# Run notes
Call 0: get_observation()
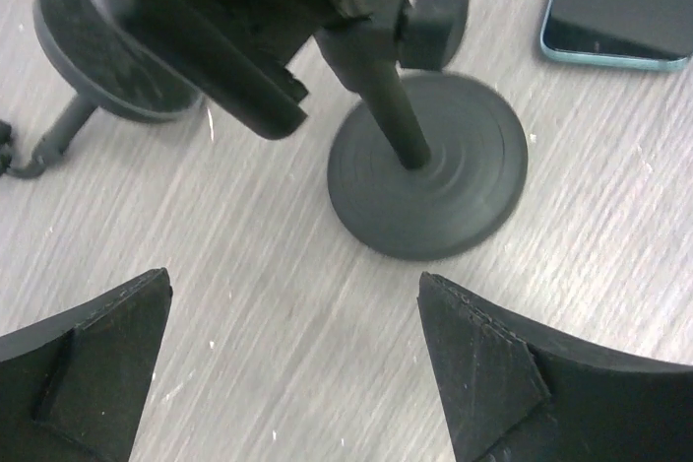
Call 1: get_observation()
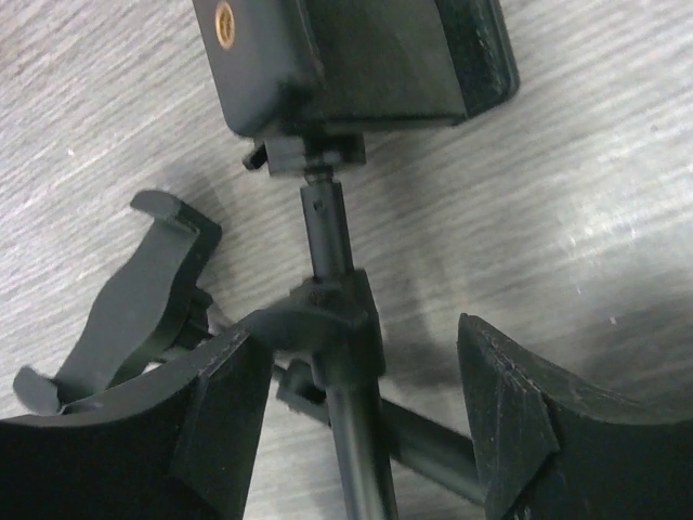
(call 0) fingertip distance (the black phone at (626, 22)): 23 centimetres
